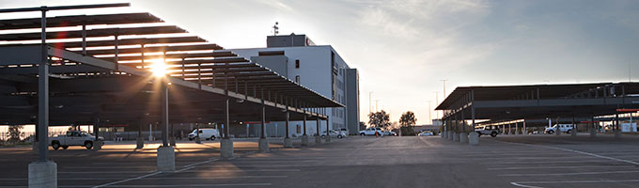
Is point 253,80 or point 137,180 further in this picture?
point 253,80

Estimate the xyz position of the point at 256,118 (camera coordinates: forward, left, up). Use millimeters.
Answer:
(62688, 6840, -2686)

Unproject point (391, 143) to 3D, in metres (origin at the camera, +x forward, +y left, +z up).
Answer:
(50.72, -6.27, -4.30)

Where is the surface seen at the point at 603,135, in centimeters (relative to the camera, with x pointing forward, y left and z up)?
(7194, -3518, -518)

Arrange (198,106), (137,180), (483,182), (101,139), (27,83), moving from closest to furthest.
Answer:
(483,182) → (137,180) → (27,83) → (198,106) → (101,139)

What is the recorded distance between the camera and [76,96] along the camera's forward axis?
31469 mm

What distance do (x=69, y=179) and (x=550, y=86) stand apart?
118 ft

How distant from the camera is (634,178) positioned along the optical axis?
1595cm

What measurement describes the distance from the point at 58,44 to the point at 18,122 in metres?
40.2

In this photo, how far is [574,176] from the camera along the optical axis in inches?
665

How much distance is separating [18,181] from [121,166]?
244 inches

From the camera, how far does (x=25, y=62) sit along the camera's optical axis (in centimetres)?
1425

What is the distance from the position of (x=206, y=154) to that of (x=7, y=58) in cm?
2081

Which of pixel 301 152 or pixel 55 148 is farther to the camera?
pixel 55 148

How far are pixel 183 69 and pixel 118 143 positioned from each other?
172ft

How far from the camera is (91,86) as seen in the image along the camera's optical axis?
2480cm

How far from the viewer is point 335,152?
112ft

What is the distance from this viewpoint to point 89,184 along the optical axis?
17.3 metres

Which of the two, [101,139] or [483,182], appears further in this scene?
[101,139]

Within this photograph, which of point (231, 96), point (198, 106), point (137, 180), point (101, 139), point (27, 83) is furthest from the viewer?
point (101, 139)

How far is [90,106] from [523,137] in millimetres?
48524

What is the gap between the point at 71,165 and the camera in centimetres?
2608

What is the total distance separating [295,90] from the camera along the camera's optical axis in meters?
40.6
